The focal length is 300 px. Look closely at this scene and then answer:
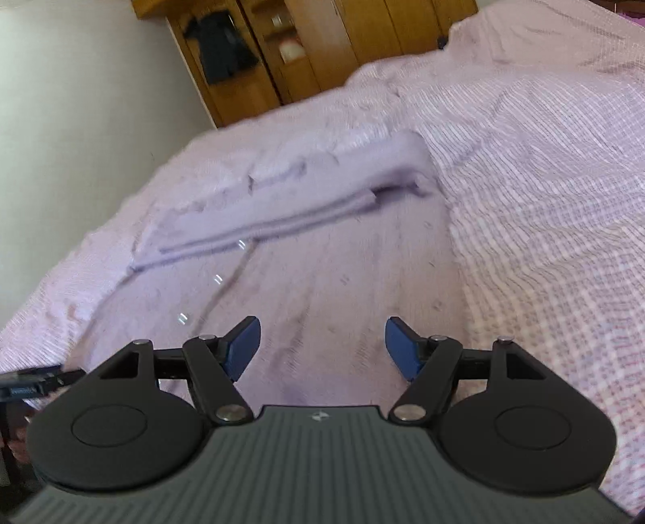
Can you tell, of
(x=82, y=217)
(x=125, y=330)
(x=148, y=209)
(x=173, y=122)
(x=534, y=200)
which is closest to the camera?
(x=534, y=200)

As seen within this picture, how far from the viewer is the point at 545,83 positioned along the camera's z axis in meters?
0.38

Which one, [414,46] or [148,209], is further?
[414,46]

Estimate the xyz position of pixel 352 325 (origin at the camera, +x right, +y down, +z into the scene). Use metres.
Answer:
(0.021, 0.050, 0.197)

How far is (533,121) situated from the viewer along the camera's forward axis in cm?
35.9

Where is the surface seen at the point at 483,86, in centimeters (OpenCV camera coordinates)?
(34.0, -34.3, 49.6)

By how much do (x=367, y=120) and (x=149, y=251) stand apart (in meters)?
0.54

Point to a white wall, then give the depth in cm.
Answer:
(81, 141), 165.6 cm

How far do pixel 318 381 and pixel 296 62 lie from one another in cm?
310.2

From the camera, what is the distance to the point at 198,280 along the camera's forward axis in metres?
0.32

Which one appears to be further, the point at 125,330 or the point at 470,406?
the point at 125,330

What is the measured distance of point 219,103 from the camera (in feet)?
10.96

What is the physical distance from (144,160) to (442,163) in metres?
2.76

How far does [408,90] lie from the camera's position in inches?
30.54

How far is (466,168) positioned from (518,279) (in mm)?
198

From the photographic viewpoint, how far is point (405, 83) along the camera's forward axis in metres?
0.88

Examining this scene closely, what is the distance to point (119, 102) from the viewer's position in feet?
6.67

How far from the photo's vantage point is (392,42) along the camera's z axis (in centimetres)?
225.7
